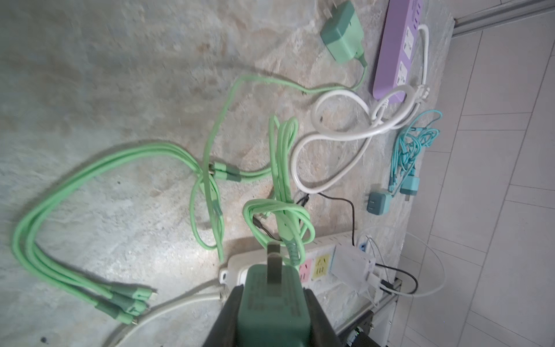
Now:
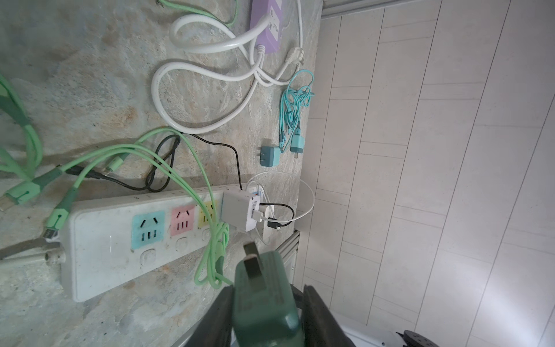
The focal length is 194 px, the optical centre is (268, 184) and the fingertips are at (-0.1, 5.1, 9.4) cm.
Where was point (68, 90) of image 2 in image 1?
[244, 175]
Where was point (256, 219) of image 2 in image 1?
[370, 282]
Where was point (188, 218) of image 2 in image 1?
[306, 271]
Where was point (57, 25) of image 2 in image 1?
[245, 133]
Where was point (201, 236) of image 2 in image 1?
[314, 287]
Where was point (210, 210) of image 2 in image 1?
[322, 264]
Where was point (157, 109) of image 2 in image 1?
[293, 177]
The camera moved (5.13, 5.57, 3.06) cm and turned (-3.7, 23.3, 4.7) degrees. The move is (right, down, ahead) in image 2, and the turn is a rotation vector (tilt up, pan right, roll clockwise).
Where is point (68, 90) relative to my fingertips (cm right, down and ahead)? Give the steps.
In image 1: (244, 175)
Lens distortion: small
Corrected for the turn = (244, 175) rotated by (3.7, -23.3, -4.7) degrees = (153, 166)
Parallax in x = 153 - 68 = 85 px
Pixels from centre = 153 - 268 = -115 px
Depth = (focal length × move right - pixels from centre × move ahead) / parallax = (194 × 5.13 - (-115) × 3.06) / 85 = (995.22 - (-351.9)) / 85 = 1347.12 / 85 = 15.8 cm
Right of the camera ≈ -16.2 cm
Down from the camera ≈ -7.3 cm
Offset = (right, down, depth) - fingertips = (-16.2, -7.3, 15.8) - (-0.1, 5.1, 9.4) = (-16.1, -12.4, 6.4) cm
Would the fingertips close on that exact spot? no
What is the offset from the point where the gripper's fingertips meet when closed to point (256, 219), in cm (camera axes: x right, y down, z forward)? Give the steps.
In image 1: (370, 282)
Lens distortion: small, but non-square pixels can throw off triangulation
Estimated depth ≈ 28.6 cm
Right of the camera ≈ -1.8 cm
Down from the camera ≈ 4.7 cm
Offset = (right, down, depth) - fingertips = (-1.8, 4.7, 28.6) - (-0.1, 5.1, 9.4) = (-1.7, -0.4, 19.2) cm
Would the fingertips close on that exact spot? no
